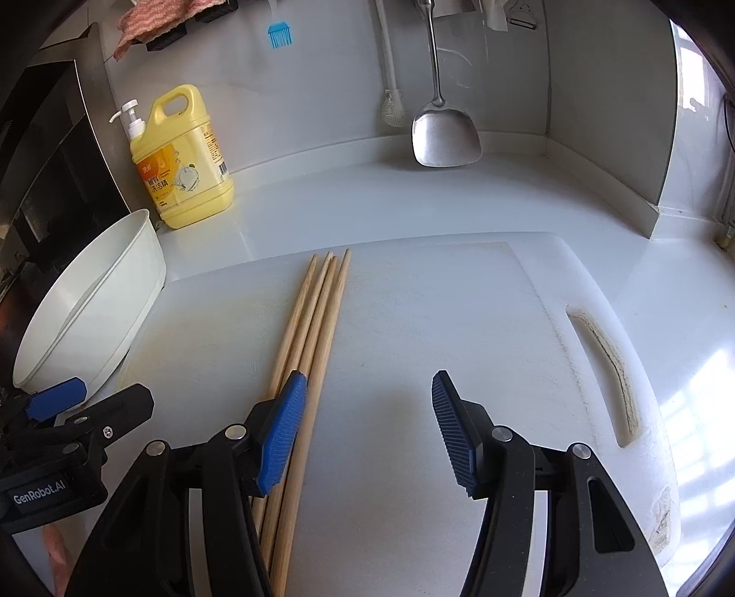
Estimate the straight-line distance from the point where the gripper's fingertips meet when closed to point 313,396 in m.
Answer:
0.031

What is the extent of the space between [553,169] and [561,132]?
0.278 feet

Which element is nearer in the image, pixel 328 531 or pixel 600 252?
pixel 328 531

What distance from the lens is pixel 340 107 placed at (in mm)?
343

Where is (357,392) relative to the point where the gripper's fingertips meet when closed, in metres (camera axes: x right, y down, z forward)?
(-0.007, 0.003, 0.009)

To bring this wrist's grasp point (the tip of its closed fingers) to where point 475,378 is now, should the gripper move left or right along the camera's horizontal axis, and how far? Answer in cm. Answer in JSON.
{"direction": "right", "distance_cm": 5.3}

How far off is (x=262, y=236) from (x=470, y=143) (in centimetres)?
29.0

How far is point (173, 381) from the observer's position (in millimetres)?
160

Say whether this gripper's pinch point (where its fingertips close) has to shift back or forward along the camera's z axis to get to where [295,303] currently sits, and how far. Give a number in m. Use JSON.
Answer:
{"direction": "forward", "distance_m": 0.055}

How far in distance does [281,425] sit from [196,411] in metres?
0.098

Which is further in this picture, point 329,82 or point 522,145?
point 522,145

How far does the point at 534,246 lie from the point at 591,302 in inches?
2.64

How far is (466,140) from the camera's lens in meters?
0.309

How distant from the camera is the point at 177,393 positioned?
152 millimetres

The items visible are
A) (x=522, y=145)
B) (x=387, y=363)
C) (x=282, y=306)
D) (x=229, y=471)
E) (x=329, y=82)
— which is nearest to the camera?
(x=229, y=471)

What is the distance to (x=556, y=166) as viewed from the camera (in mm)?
340

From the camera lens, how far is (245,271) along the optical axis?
0.749 ft

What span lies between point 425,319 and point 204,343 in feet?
0.501

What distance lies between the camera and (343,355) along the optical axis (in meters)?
0.156

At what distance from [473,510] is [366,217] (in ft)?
0.842

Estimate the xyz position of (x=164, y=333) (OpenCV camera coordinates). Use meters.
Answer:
(-0.173, 0.017, 0.195)

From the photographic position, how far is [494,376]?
132 millimetres

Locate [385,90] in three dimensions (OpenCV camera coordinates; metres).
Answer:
(0.024, -0.324, 0.317)

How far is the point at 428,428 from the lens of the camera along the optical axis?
0.397 ft

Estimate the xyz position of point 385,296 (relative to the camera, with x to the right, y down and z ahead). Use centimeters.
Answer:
(1.1, -1.1, 18.1)

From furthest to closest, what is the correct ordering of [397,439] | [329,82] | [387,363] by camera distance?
[329,82] > [387,363] > [397,439]

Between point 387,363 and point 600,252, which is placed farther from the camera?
point 600,252
